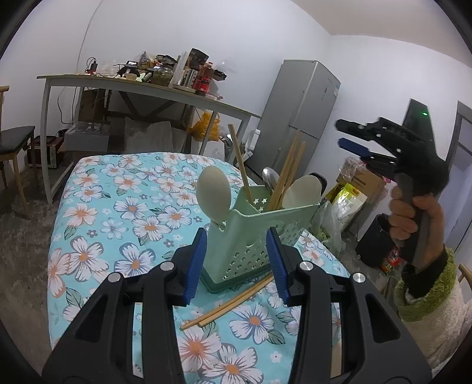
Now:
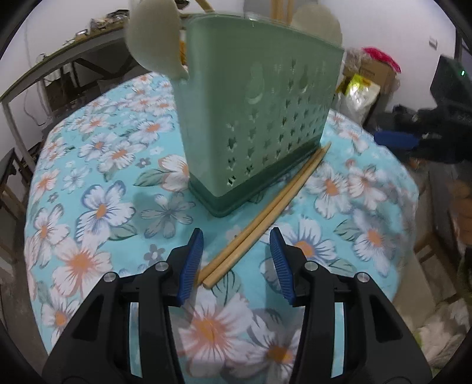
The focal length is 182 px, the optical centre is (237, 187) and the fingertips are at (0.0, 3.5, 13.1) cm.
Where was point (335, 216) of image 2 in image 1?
[279, 307]
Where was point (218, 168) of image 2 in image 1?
[221, 272]
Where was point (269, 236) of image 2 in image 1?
[237, 309]
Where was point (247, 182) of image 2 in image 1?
[232, 279]
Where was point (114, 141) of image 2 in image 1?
[146, 213]
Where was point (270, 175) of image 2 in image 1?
[246, 277]
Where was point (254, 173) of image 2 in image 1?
[237, 275]
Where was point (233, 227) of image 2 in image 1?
[219, 300]
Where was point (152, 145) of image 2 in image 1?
[174, 230]
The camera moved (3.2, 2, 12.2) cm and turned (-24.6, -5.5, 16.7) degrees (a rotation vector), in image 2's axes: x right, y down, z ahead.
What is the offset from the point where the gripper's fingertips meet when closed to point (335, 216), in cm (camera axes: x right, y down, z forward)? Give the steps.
In image 1: (279, 307)
Lens distortion: too large to triangulate
Depth by eye ≈ 15.2 cm
Right of the camera ≈ 9.3 cm
Down from the camera ≈ 2.7 cm
Offset = (right, down, depth) − fingertips = (9.3, 2.7, 15.2) − (0.0, 3.5, 13.1) = (9.3, -0.8, 2.1) cm
Between the fingers? no
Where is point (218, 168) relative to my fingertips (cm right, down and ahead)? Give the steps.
In image 1: (221, 272)
Lens distortion: small
Corrected for the turn = (221, 272) rotated by (24.6, 5.5, -16.7) degrees = (251, 188)
Shift in x = 251 − 218 = 33 px
Pixels from centre = 251 − 237 = 14 px
Depth = (focal length × move right − pixels from centre × move ahead) ÷ shift = (182 × 3.2 − 14 × 12.2) ÷ 33 = (582.4 − 170.8) ÷ 33 = 411.6 ÷ 33 = 12.5 cm
Right of the camera = (x − centre x) × depth ÷ focal length = (218 − 237) × 12.5 ÷ 182 = -1.3 cm
Down from the camera = (y − centre y) × depth ÷ focal length = (168 − 187) × 12.5 ÷ 182 = -1.3 cm
Offset = (right, down, depth) − fingertips = (-1.3, -1.3, 12.5) − (0.0, 3.5, 13.1) = (-1.3, -4.8, -0.6) cm
Between the fingers? no
